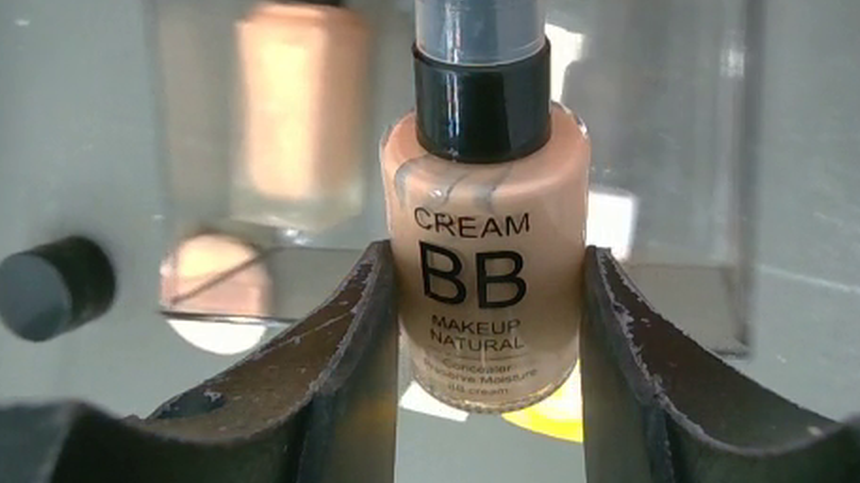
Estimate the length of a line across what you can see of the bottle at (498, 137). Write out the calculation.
Actual size ≈ 3.4 cm
Edges: (385, 137), (585, 137)
Apparent size = 585 - 385 = 200 px
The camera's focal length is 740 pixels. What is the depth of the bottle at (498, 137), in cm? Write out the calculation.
Depth = focal length * actual size / apparent size = 740 * 3.4 / 200 = 12.6 cm
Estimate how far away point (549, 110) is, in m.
0.124
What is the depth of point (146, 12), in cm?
35.3
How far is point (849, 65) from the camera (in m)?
0.292
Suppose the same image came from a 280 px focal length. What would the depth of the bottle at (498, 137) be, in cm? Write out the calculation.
Depth = focal length * actual size / apparent size = 280 * 3.4 / 200 = 4.8 cm
